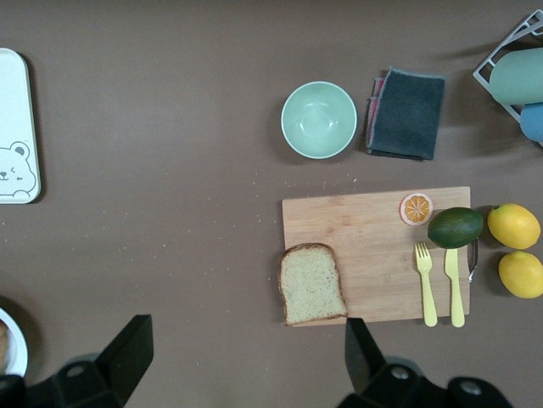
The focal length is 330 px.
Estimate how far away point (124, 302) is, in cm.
62.6
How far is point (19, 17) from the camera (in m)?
0.56
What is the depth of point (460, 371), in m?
0.62
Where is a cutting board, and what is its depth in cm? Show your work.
Location: (366, 233)
Opposite edges: (375, 193), (384, 320)
Apparent size = √((384 − 375)² + (320 − 193)²) = 127 px
Real size ≈ 23.6 cm
Distance = focal length × real size ÷ apparent size = 330 × 23.6 ÷ 127 = 61.3 cm
